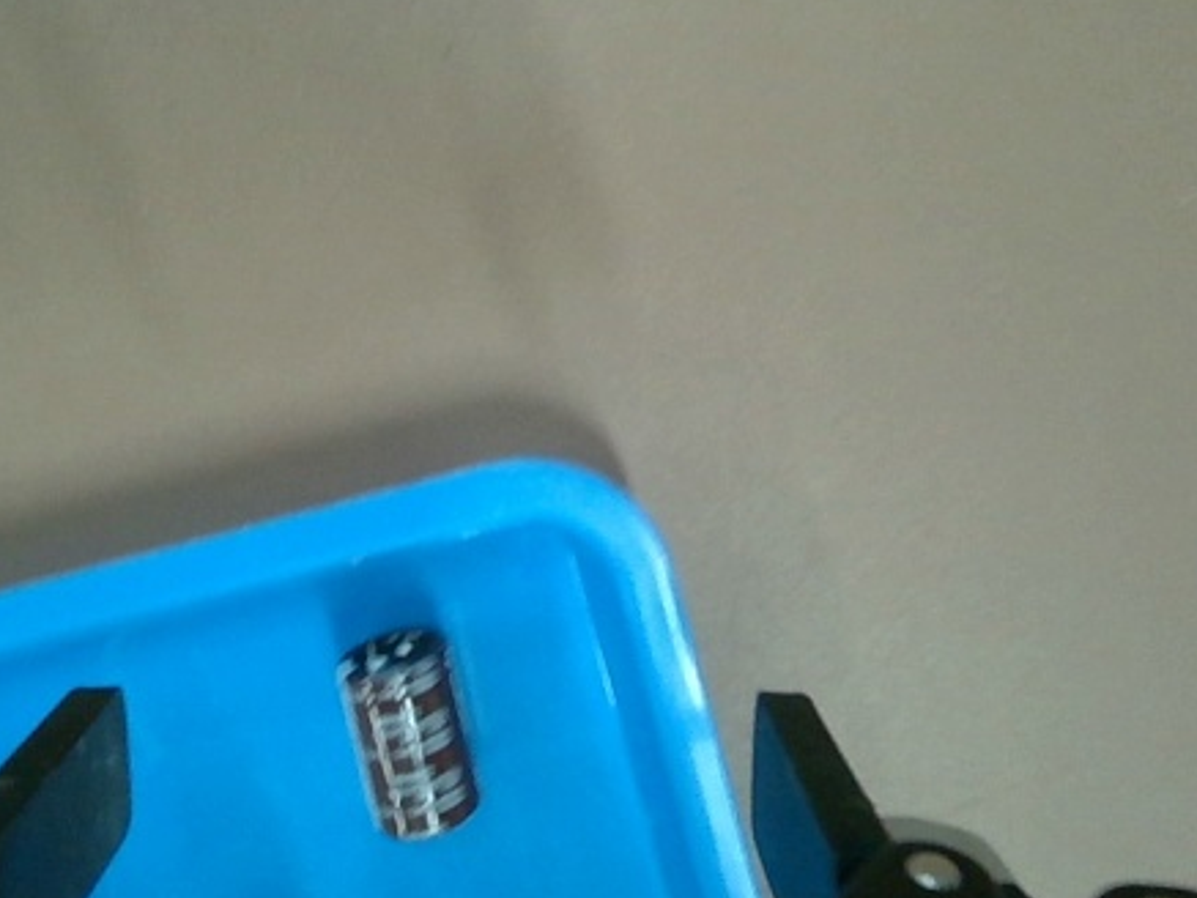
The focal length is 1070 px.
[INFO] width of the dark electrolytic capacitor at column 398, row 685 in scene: 2.6 centimeters
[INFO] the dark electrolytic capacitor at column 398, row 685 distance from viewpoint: 26.8 centimeters
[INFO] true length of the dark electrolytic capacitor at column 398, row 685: 5.2 centimeters
